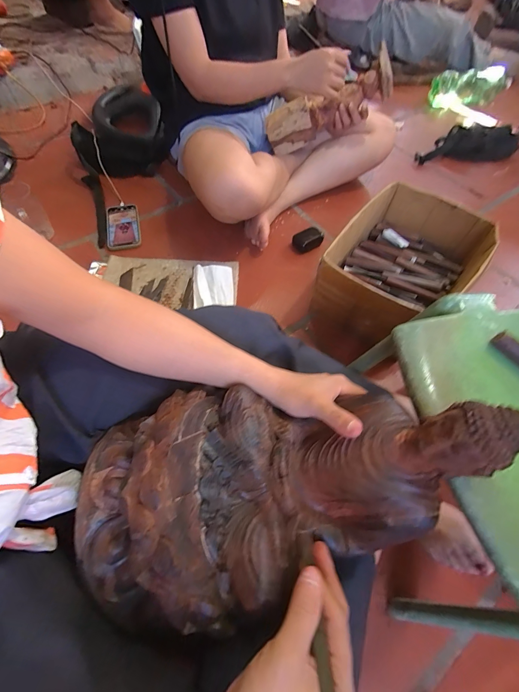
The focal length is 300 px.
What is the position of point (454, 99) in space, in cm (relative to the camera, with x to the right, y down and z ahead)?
(74.8, -94.5, 114.9)

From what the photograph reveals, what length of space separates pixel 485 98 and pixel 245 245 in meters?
1.216

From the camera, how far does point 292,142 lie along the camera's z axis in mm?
789

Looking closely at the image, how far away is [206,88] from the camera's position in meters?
0.708

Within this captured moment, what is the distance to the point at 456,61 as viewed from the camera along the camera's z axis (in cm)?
124.1

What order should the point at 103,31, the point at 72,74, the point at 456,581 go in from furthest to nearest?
the point at 103,31 > the point at 72,74 > the point at 456,581

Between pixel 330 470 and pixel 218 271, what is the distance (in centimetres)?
52.1

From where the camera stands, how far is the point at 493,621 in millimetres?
292

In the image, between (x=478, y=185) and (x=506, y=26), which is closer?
(x=478, y=185)

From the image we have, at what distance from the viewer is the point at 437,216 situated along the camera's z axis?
25.83 inches

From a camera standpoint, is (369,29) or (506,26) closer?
(369,29)

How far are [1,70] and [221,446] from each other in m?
1.395

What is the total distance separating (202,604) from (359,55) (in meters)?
1.779

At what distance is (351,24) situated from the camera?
118.1 cm

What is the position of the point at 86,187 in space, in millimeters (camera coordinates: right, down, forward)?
(-484, -445, 840)

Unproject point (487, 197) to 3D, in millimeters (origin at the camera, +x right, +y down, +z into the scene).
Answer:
(673, -441, 885)

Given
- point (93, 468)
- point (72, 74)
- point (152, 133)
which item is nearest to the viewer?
point (93, 468)

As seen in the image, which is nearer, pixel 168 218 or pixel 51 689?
pixel 51 689

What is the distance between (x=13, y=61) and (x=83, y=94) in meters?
0.199

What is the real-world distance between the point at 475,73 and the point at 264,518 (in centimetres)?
160.7

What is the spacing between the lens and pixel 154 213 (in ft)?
2.701

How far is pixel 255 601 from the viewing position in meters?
0.237

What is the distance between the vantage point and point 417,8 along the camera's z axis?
1.134 m
